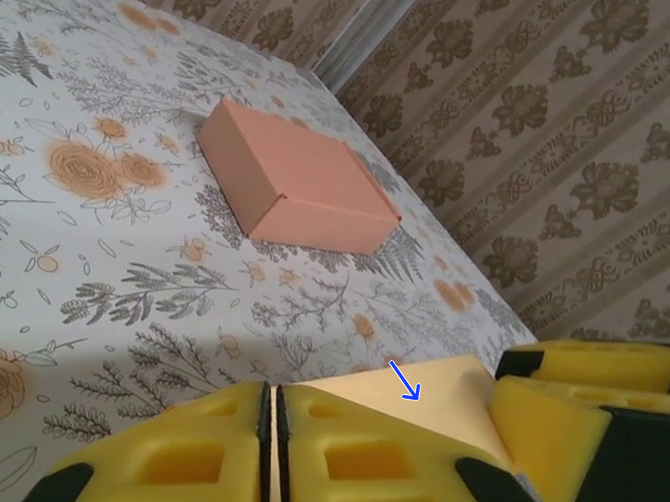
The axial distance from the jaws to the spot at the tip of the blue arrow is 0.05 m.
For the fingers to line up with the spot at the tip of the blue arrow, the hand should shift 0.04 m to the right.
